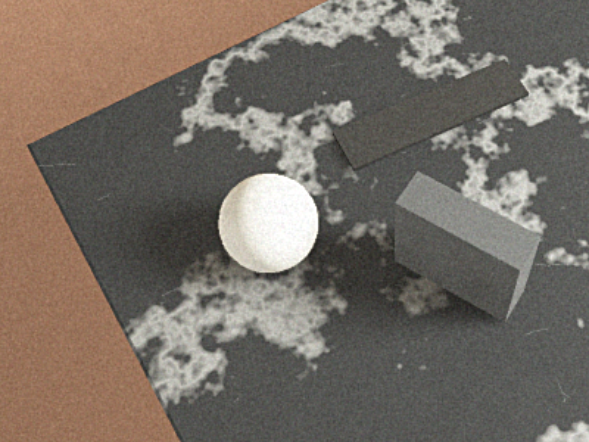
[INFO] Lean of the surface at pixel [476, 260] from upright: 0°
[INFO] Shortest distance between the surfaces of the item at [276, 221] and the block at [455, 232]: 0.043m
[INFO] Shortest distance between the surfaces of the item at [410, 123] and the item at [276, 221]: 0.044m
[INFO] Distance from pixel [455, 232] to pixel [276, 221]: 0.094m
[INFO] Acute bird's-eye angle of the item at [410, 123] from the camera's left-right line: 24°
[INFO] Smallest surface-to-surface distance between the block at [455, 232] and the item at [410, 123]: 0.052m
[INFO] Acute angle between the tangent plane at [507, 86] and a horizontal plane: 0°
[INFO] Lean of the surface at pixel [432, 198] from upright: 90°
